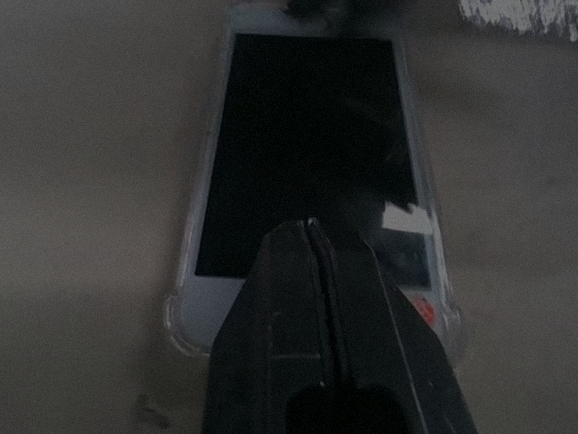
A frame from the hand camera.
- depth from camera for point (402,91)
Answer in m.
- 0.138 meters
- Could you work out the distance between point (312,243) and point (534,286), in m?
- 0.060 meters
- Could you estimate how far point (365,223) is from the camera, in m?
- 0.113 meters
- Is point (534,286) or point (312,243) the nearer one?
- point (312,243)
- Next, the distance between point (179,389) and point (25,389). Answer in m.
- 0.032 meters
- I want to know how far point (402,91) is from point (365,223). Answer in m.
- 0.046 meters
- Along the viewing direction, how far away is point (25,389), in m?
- 0.096 meters
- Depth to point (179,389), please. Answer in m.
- 0.096 meters
